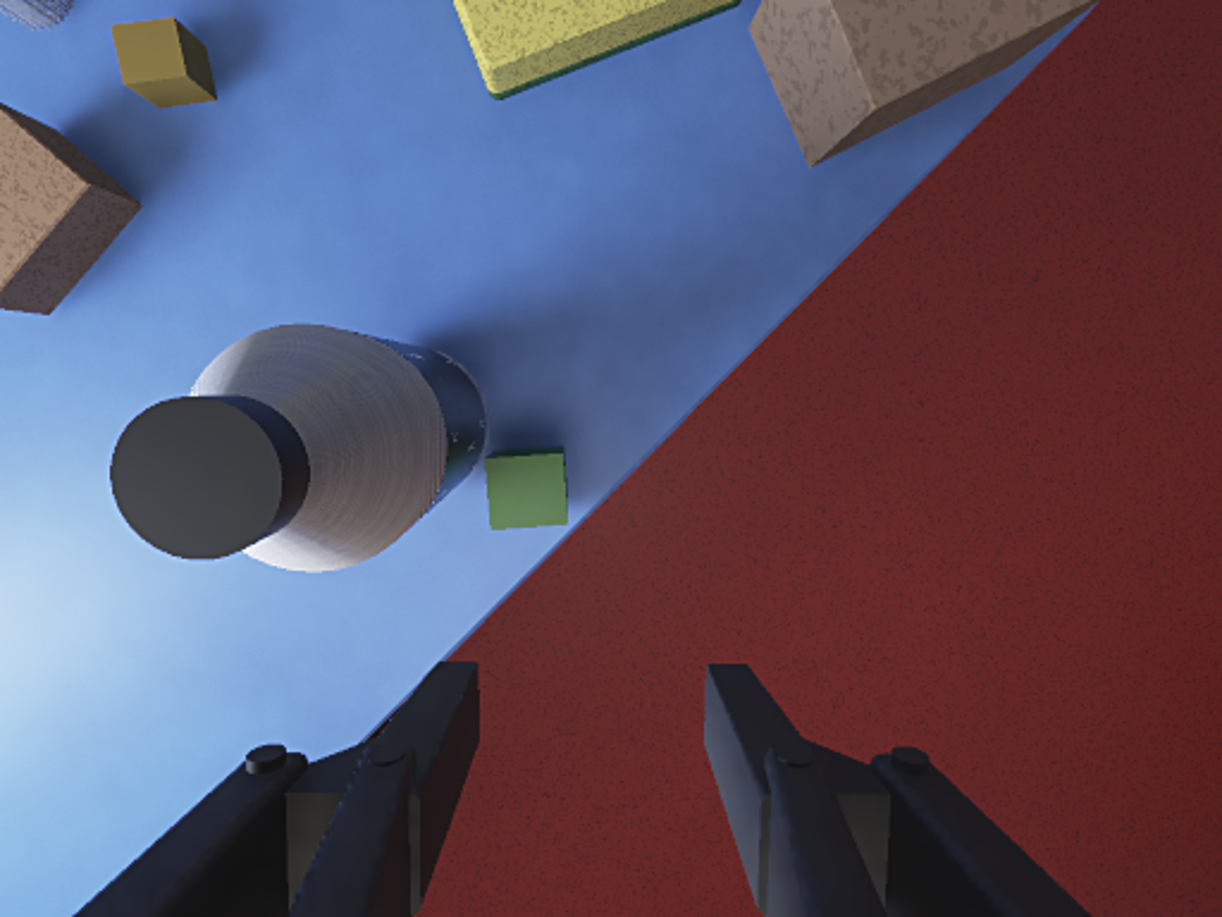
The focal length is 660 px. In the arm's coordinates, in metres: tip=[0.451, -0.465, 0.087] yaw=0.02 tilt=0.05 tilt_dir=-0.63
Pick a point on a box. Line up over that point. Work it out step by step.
Box: at (889, 58)
Going straight down, the gripper lands at: (580, 516)
Gap right in the image ~ 0.100 m
Gap up in the image ~ 0.169 m
Image right, in the arm's axes = (cos(yaw), sin(yaw)) = (cos(0.02), sin(0.02)) = (1.000, 0.020)
Image up, in the arm's axes = (-sin(yaw), cos(yaw)) = (-0.020, 1.000)
Move = gap right * image right + gap up * image up = 0.100 * (1.000, 0.020) + 0.169 * (-0.020, 1.000) = (0.097, 0.171) m
Goal = tip + move = (0.451, -0.465) + (0.097, 0.171) = (0.548, -0.294) m
Distance to move = sqrt(0.097**2 + 0.171**2) = 0.197 m
Lined up before the move (within 0.02 m)? 0.197 >= 0.02, so no
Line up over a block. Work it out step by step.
Block: at (526, 488)
Going straight down, the gripper lands at: (580, 516)
Gap right in the image ~ -0.023 m
Gap up in the image ~ 0.017 m
Image right, in the arm's axes = (cos(yaw), sin(yaw)) = (cos(0.02), sin(0.02)) = (1.000, 0.020)
Image up, in the arm's axes = (-sin(yaw), cos(yaw)) = (-0.020, 1.000)
Move = gap right * image right + gap up * image up = -0.023 * (1.000, 0.020) + 0.017 * (-0.020, 1.000) = (-0.023, 0.017) m
Goal = tip + move = (0.451, -0.465) + (-0.023, 0.017) = (0.428, -0.448) m
Distance to move = sqrt((-0.023)**2 + 0.017**2) = 0.029 m
Lined up before the move (within 0.02 m)? 0.029 >= 0.02, so no
